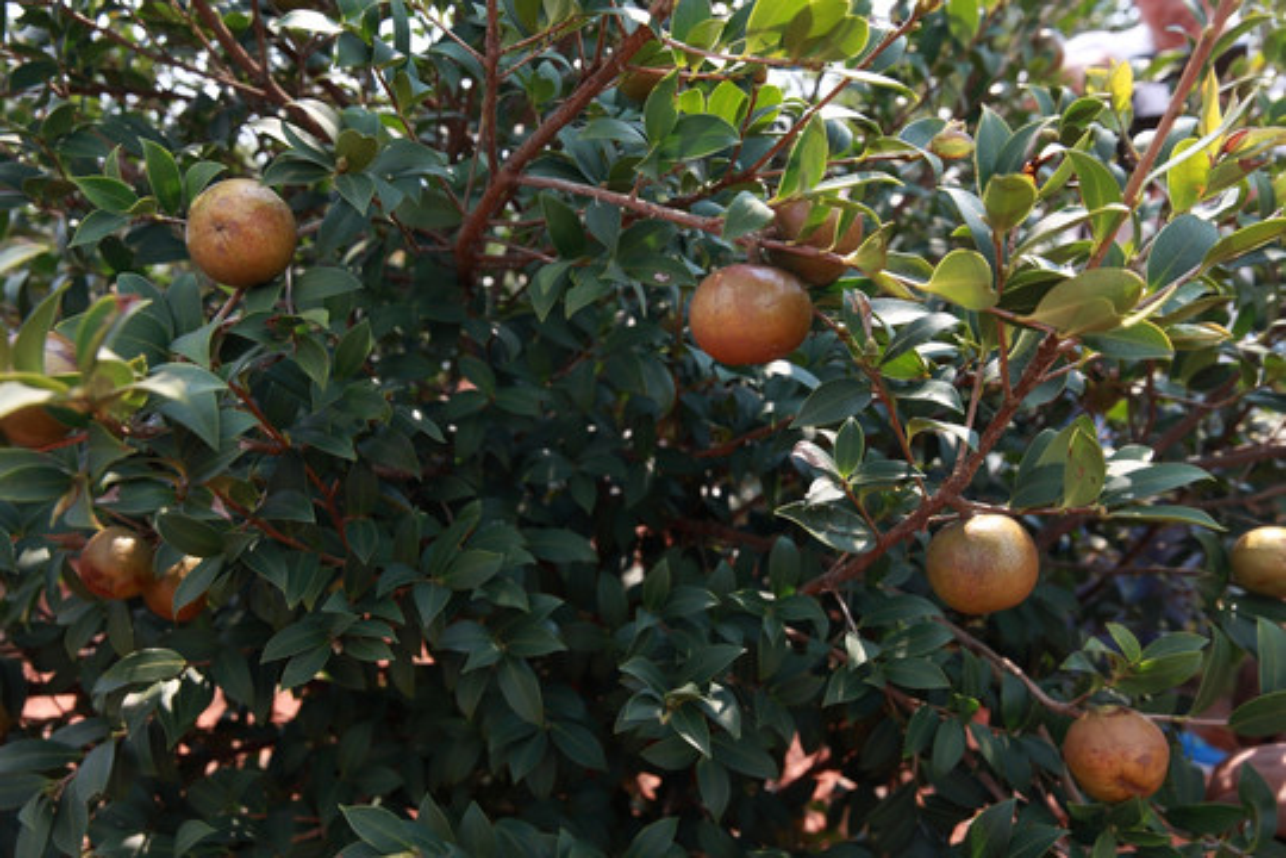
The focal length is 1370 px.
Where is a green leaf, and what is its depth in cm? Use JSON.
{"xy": [1168, 515], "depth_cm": 84.6}
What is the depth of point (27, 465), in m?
0.77
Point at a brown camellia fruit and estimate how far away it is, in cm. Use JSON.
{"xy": [748, 313], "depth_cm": 81.2}
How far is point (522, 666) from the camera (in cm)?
100.7
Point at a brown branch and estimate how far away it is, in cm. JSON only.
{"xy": [951, 480], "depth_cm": 83.7}
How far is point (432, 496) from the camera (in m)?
1.11
